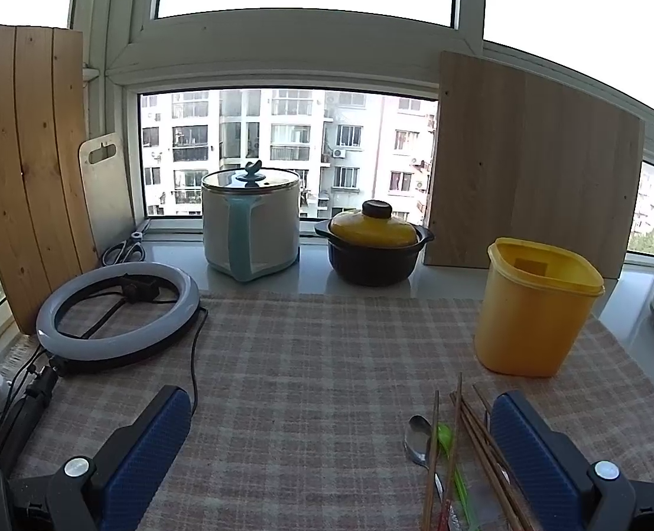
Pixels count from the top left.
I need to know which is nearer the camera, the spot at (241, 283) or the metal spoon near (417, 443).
The metal spoon near (417, 443)
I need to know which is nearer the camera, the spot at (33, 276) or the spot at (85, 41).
The spot at (33, 276)
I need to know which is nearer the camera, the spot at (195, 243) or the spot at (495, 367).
The spot at (495, 367)
